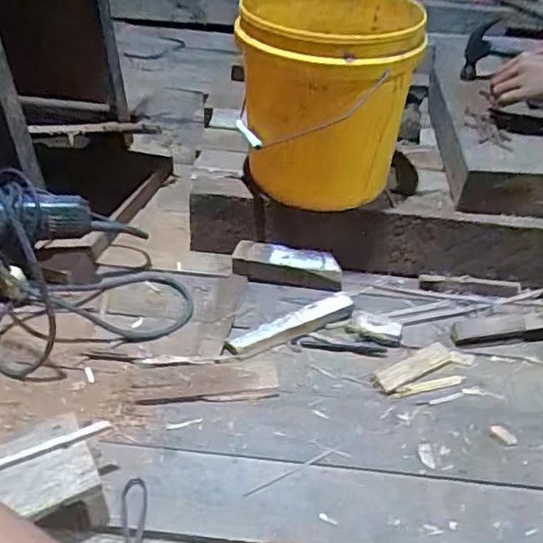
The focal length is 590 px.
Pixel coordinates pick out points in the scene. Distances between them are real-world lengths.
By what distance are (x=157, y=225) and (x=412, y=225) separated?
0.45 meters

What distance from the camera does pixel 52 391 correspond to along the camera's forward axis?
0.77 metres

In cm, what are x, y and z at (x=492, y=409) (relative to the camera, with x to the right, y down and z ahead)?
(29.3, 18.3, 76.2)

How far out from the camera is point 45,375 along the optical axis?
2.573 feet

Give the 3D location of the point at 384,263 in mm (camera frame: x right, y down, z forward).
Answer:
(188, -14, 969)

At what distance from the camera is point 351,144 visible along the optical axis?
0.86 meters

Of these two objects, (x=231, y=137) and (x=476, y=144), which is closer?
(x=476, y=144)

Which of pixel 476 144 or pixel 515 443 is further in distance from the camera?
pixel 476 144

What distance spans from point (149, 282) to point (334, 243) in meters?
0.30

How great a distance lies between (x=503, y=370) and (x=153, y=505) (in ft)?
1.65

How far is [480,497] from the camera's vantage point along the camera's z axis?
664mm

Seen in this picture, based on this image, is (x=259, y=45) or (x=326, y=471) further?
(x=259, y=45)

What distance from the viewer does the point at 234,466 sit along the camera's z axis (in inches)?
27.04

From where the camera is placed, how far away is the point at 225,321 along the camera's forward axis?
34.26 inches

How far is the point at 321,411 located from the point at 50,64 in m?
0.87

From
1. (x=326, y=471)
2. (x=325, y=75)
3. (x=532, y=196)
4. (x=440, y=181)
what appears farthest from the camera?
(x=440, y=181)

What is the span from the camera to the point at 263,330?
2.764 ft

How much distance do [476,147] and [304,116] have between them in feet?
0.93

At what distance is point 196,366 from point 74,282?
0.792 feet

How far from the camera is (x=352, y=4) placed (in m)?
0.88

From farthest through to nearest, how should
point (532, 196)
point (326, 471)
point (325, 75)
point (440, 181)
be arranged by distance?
point (440, 181), point (532, 196), point (325, 75), point (326, 471)

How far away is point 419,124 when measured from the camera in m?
1.07

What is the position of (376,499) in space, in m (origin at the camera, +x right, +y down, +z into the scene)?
(0.119, 0.259, 0.655)
